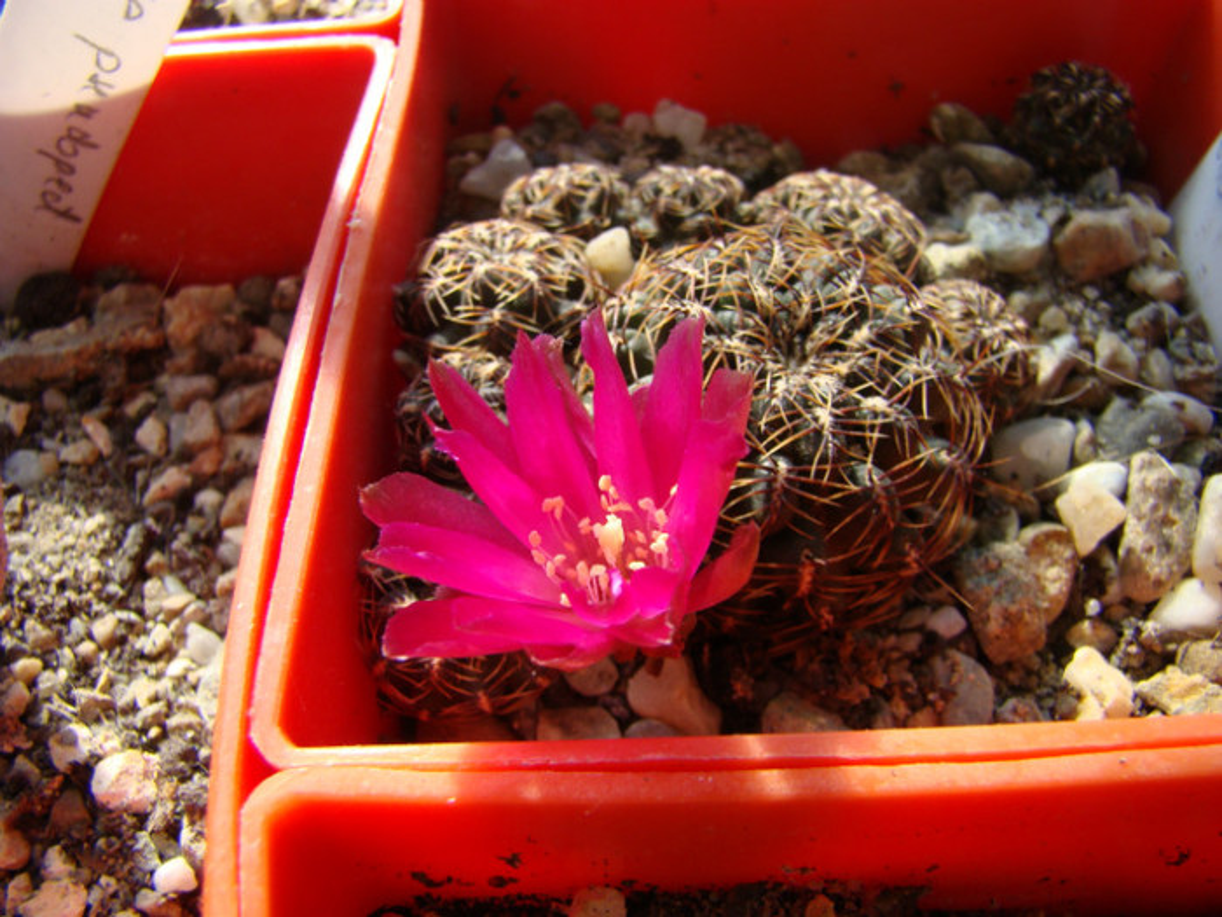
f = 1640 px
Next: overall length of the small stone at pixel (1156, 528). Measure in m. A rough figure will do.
0.01 meters

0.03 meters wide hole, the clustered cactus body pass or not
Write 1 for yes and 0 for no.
0

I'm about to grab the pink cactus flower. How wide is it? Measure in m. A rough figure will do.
0.03 meters

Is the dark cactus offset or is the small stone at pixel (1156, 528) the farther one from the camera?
The dark cactus offset

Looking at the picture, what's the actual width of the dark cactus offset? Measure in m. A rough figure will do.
0.01 meters

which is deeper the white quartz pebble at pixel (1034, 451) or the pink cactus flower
The white quartz pebble

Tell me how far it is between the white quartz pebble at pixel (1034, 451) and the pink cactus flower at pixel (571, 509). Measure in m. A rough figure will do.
0.04 meters

